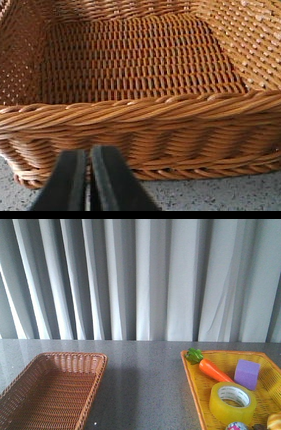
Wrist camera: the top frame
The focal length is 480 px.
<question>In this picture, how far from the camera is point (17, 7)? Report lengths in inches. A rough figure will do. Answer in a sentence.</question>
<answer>Measured from the camera, point (17, 7) is 18 inches away.</answer>
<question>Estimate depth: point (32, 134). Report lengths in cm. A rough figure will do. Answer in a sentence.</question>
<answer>The distance between the lens and point (32, 134) is 25 centimeters.</answer>
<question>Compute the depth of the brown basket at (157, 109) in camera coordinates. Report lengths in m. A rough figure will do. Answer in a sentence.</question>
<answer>Looking through the camera, the brown basket at (157, 109) is about 0.25 meters away.</answer>
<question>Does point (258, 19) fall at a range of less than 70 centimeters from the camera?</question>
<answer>yes</answer>
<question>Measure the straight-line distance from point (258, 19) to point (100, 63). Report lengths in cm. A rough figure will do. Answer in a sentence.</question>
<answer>Measured point to point, point (258, 19) and point (100, 63) are 14 centimeters apart.</answer>
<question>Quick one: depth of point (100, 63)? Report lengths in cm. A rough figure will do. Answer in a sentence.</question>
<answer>The z-distance from the camera to point (100, 63) is 44 centimeters.</answer>
